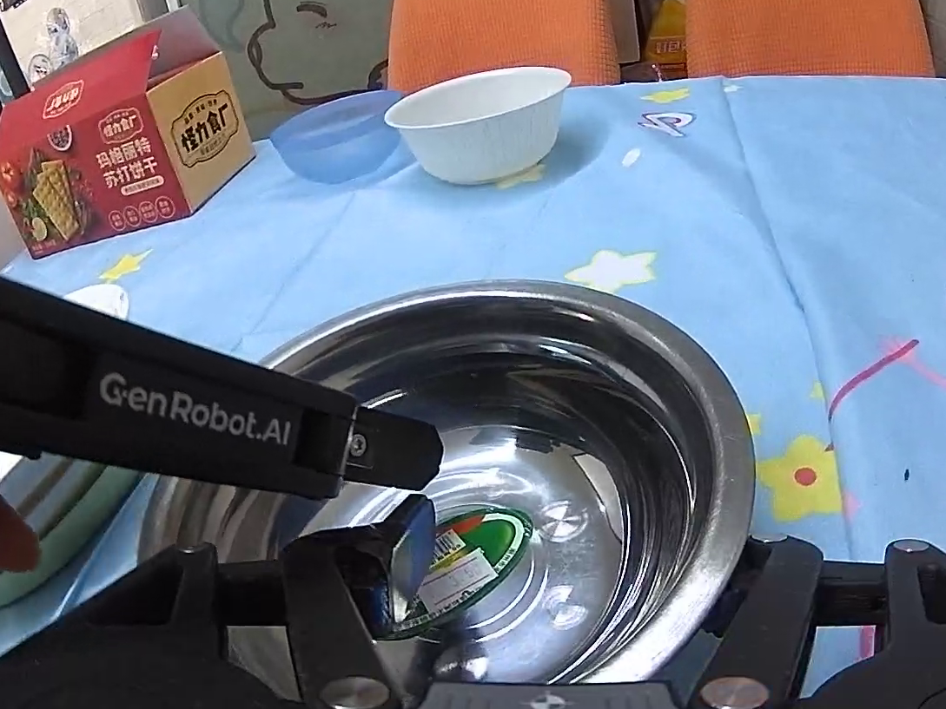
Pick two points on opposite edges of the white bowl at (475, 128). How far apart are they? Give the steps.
Physical span ≈ 8.9 cm
Edge pixels: (408, 143), (560, 110)
Span in pixels = √((560 − 408)² + (143 − 110)²) = 156 px
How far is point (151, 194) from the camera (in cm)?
43.5
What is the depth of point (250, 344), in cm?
27.7
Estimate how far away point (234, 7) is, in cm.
139.2
